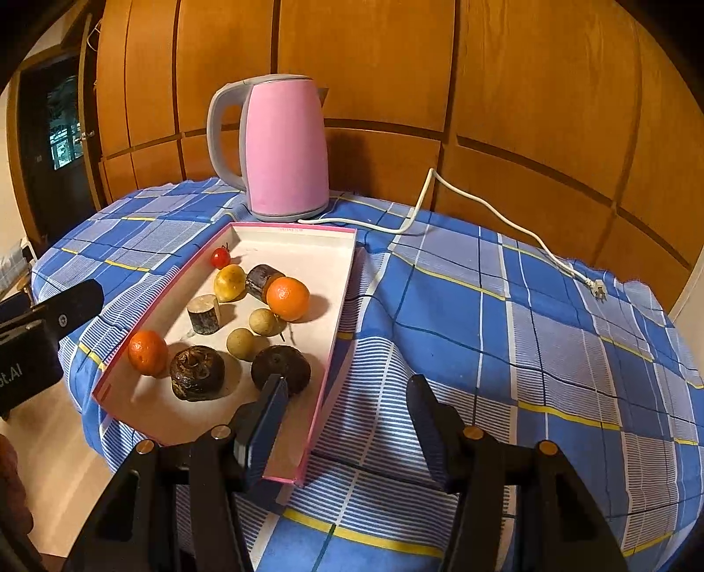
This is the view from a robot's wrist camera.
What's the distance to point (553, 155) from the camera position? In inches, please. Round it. 13 inches.
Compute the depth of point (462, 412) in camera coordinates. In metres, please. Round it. 0.19 metres.
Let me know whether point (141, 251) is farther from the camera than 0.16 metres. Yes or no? Yes.
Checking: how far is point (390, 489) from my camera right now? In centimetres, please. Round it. 14 centimetres.
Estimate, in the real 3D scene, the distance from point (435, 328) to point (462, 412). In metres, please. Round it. 0.09 metres.
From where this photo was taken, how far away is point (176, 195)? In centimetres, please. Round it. 58 centimetres.
